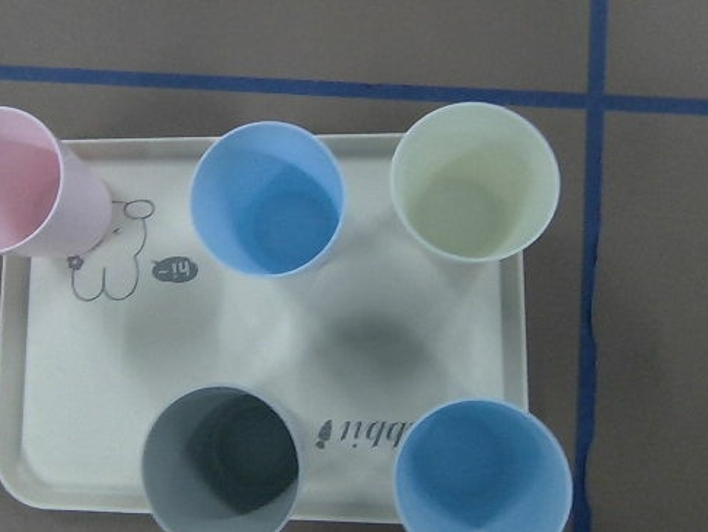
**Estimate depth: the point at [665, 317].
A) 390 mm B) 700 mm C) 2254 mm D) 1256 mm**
A) 390 mm

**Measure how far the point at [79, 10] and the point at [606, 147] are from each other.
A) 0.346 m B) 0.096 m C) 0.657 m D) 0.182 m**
A) 0.346 m

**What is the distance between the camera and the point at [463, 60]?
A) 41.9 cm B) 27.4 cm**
A) 41.9 cm

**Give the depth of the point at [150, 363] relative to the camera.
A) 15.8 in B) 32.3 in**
A) 15.8 in

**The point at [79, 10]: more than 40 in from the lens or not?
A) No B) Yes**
A) No

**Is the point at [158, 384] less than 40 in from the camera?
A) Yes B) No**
A) Yes

